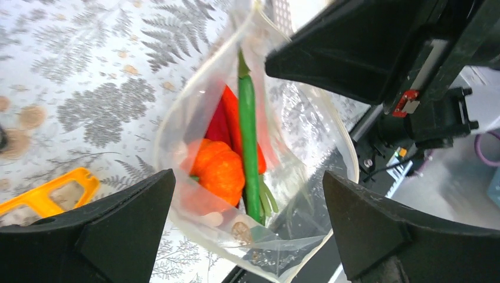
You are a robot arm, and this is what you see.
> Figure out whether the orange pumpkin located at (219,171) lies left or right of the hand.
left
> How far is the long green pod located at (247,118) from my fingertips? A rough figure will do.
4 in
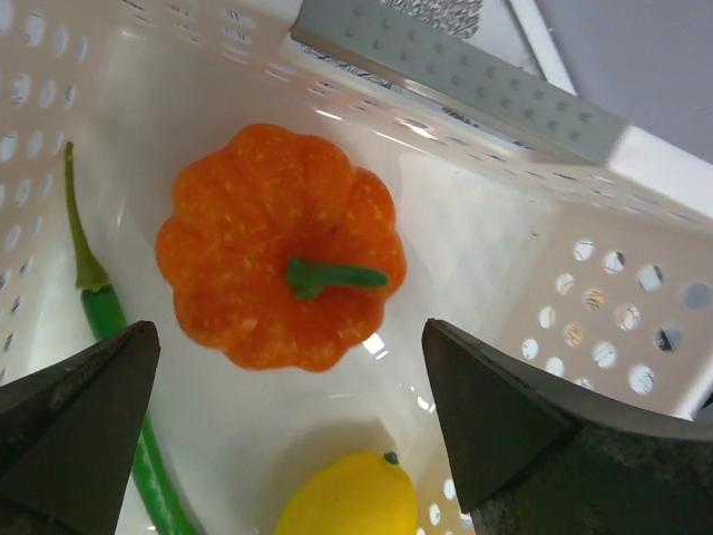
> Figure out whether the white basket located at (184,90) lies left or right of the hand.
left
> How far is the orange pumpkin located at (277,246) from my fingertips? A rough figure will do.
1 in
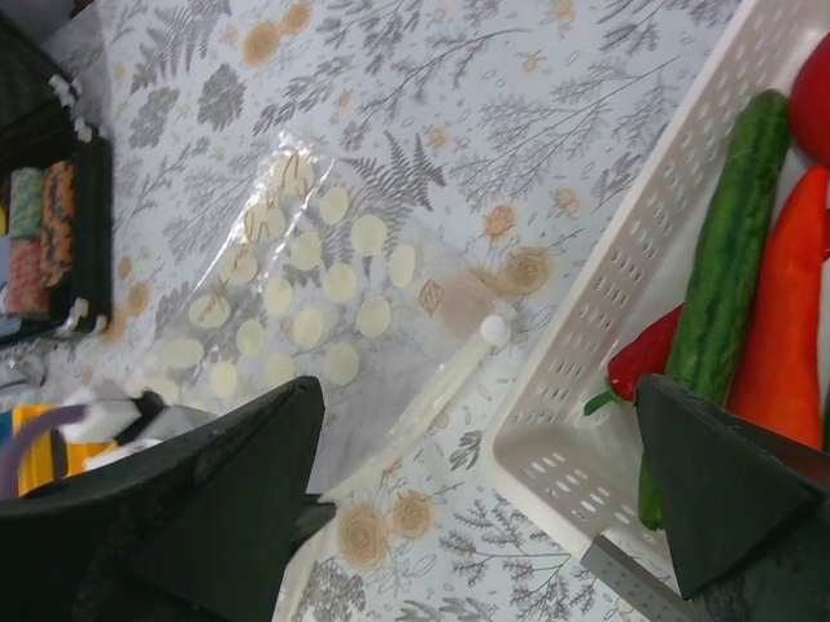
> Figure out whether the plastic toy food located at (782,297) lies left or right of the hand.
right
> How far is the white slotted plastic basket located at (601,324) from my fingertips? A rough figure will do.
6 in
